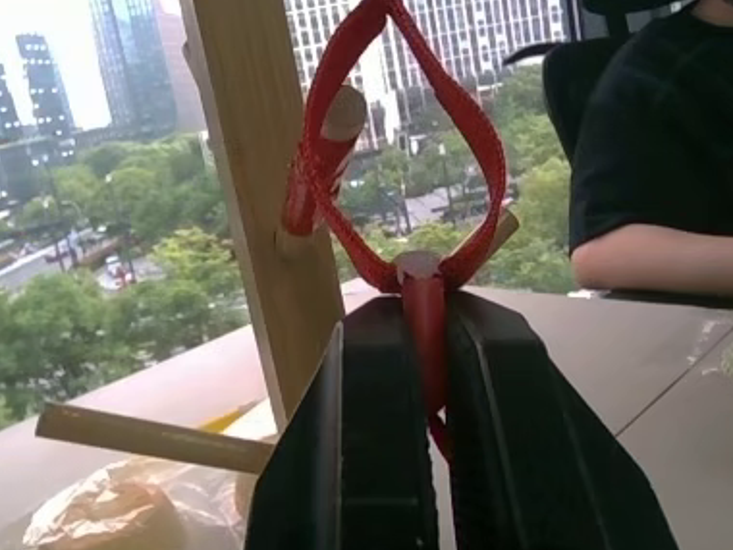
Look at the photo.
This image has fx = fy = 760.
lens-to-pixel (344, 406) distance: 0.07 meters
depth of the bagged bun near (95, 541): 0.34 meters
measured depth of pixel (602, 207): 0.88 meters
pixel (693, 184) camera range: 0.87 meters
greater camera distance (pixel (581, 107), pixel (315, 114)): pixel (581, 107)
